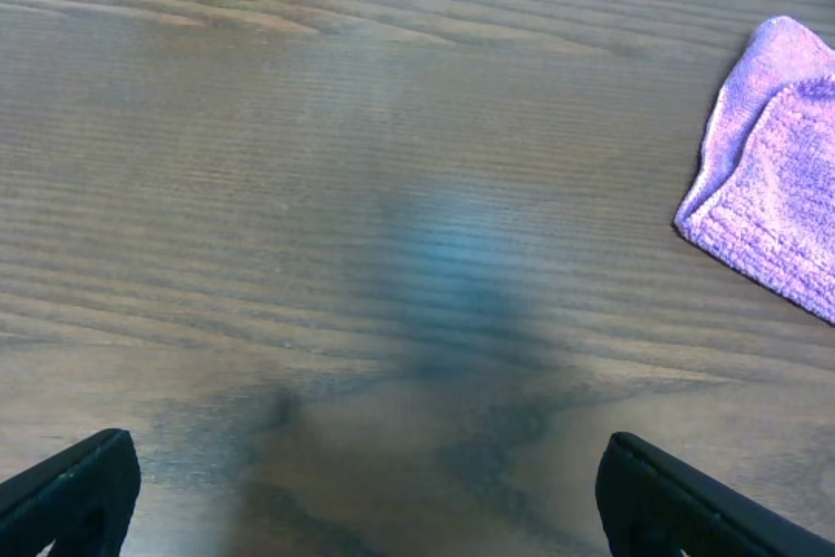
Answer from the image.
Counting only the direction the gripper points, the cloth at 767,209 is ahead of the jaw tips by 15 cm.
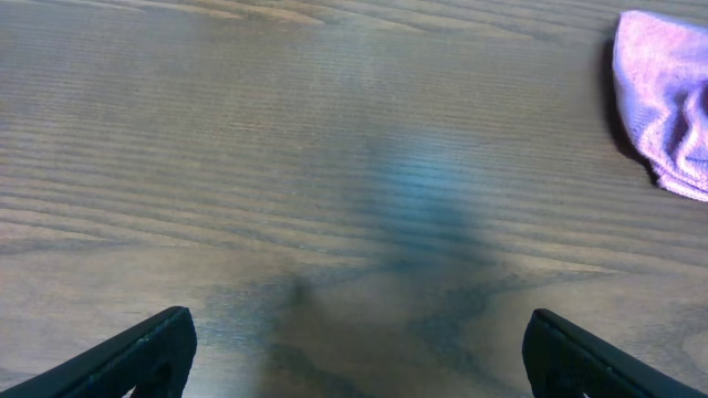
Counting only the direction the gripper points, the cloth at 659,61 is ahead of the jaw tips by 20 cm.
